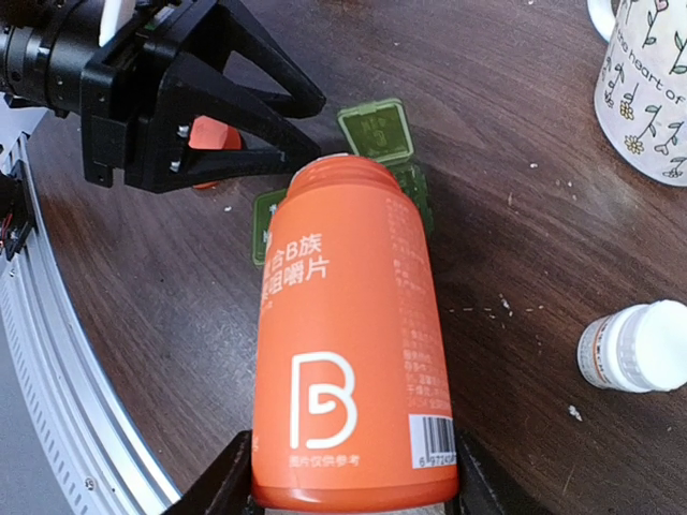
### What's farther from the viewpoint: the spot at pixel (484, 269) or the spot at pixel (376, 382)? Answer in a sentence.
From the camera's viewpoint, the farther of the spot at pixel (484, 269) and the spot at pixel (376, 382) is the spot at pixel (484, 269).

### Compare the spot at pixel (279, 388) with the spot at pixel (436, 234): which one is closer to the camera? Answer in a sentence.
In the depth comparison of the spot at pixel (279, 388) and the spot at pixel (436, 234), the closer one is the spot at pixel (279, 388).

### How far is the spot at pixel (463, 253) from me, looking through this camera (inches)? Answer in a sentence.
The spot at pixel (463, 253) is at a depth of 6.7 inches.

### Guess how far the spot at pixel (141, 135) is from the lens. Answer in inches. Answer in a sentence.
The camera is separated from the spot at pixel (141, 135) by 4.8 inches.

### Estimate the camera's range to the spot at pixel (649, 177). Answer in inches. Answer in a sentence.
The scene depth at the spot at pixel (649, 177) is 5.6 inches.

